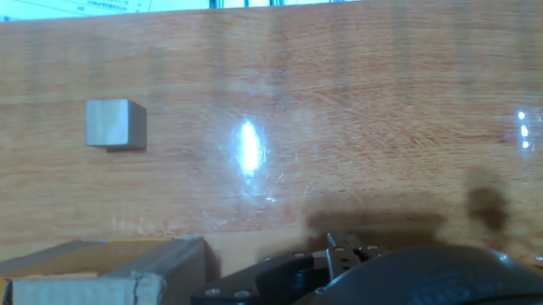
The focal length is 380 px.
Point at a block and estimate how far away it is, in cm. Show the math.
Location: (115, 115)
Edge pixels: (86, 124), (146, 124)
Size in pixels = 146 - 86 = 60 px
True size ≈ 3.9 cm
Depth = focal length * true size / size in pixels = 380 * 3.9 / 60 = 24.7 cm
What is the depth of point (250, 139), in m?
0.28
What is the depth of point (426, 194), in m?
0.27
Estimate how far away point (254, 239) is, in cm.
27.3
